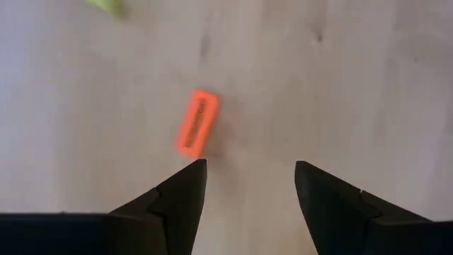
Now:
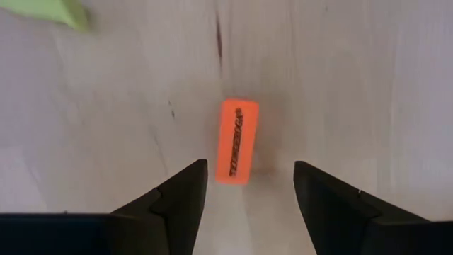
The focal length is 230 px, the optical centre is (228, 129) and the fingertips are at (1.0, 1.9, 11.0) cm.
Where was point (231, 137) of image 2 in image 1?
[192, 118]
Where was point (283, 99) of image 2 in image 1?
[240, 101]
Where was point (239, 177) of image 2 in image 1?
[193, 150]
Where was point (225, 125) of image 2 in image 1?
[190, 108]
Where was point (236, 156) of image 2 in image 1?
[193, 133]
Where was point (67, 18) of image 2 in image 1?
[106, 8]
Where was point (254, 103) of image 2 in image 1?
[215, 97]
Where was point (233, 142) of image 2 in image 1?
[193, 122]
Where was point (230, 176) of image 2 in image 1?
[186, 147]
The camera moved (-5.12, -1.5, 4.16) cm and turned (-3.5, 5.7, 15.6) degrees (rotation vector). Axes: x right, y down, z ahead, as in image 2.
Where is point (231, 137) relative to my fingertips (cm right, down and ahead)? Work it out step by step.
In image 1: (192, 118)
Lens distortion: small
Without the rotation = (192, 118) rotated by (3.5, -5.7, -15.6) degrees = (165, 117)
Disparity in x = 165 − 231 = -66 px
Pixels from centre = 165 − 228 = -63 px
Depth = (focal length × move right − pixels from centre × move ahead) ÷ disparity = (230 × (-5.12) − (-63) × 4.16) ÷ (-66) = (-1177.6 − (-262.08)) ÷ (-66) = -915.52 ÷ (-66) = 13.9 cm
Right of the camera = (x − centre x) × depth ÷ focal length = (231 − 228) × 13.9 ÷ 230 = 0.2 cm
Down from the camera = (y − centre y) × depth ÷ focal length = (137 − 129) × 13.9 ÷ 230 = 0.5 cm
Offset = (right, down, depth) − fingertips = (0.2, 0.5, 13.9) − (1.0, 1.9, 11.0) = (-0.8, -1.4, 2.9) cm
Between the fingers? no
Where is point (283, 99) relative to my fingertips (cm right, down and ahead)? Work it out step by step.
In image 1: (240, 101)
Lens distortion: small
Without the rotation = (240, 101) rotated by (3.5, -5.7, -15.6) degrees = (207, 88)
Disparity in x = 207 − 283 = -76 px
Pixels from centre = 207 − 228 = -21 px
Depth = (focal length × move right − pixels from centre × move ahead) ÷ disparity = (230 × (-5.12) − (-21) × 4.16) ÷ (-76) = (-1177.6 − (-87.36)) ÷ (-76) = -1090.24 ÷ (-76) = 14.3 cm
Right of the camera = (x − centre x) × depth ÷ focal length = (283 − 228) × 14.3 ÷ 230 = 3.4 cm
Down from the camera = (y − centre y) × depth ÷ focal length = (99 − 129) × 14.3 ÷ 230 = -1.9 cm
Offset = (right, down, depth) − fingertips = (3.4, -1.9, 14.3) − (1.0, 1.9, 11.0) = (2.4, -3.8, 3.3) cm
Between the fingers? no
